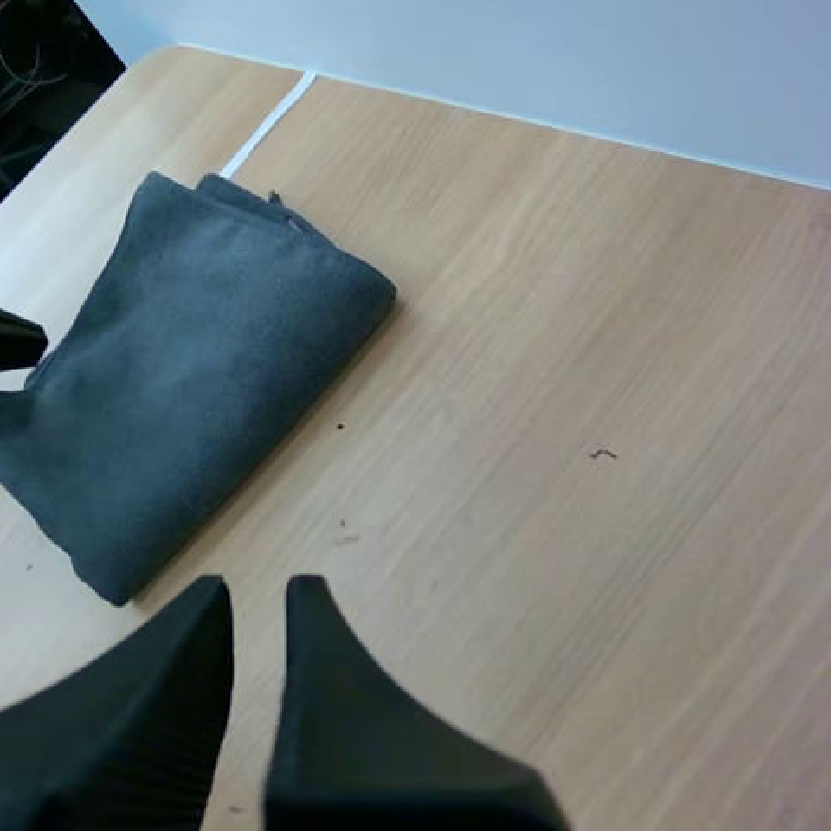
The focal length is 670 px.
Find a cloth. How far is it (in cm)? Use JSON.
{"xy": [224, 312], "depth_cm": 34.2}
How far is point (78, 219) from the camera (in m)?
0.509
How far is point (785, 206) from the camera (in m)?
0.281
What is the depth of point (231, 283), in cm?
34.6
